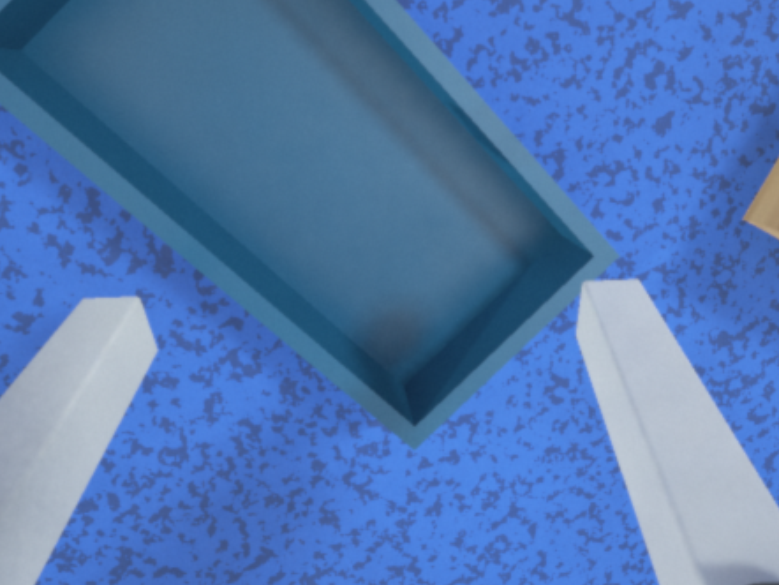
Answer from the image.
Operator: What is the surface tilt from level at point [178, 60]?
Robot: approx. 0°
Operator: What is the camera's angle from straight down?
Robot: approx. 20°
